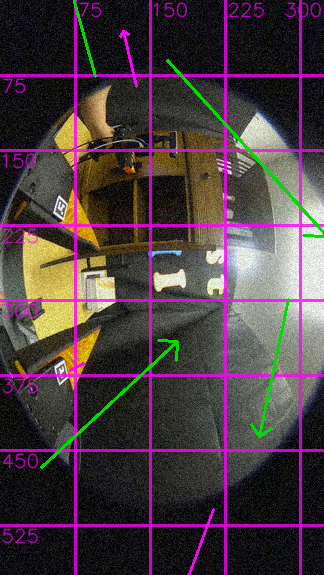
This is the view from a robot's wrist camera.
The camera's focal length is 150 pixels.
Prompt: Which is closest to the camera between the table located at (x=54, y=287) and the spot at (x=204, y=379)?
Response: The table located at (x=54, y=287)

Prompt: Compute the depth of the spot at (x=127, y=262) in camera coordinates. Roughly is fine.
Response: About 1.21 m

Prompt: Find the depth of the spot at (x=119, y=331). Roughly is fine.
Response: About 1.00 m

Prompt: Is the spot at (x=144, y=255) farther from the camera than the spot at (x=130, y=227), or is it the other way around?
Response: The spot at (x=144, y=255)

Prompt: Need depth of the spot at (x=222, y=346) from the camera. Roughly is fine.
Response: About 0.81 m

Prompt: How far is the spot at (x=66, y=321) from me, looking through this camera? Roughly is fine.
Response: About 0.51 m

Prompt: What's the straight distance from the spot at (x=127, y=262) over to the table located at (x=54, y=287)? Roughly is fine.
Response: About 0.82 m

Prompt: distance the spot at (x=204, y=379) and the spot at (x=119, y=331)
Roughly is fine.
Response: About 0.74 m

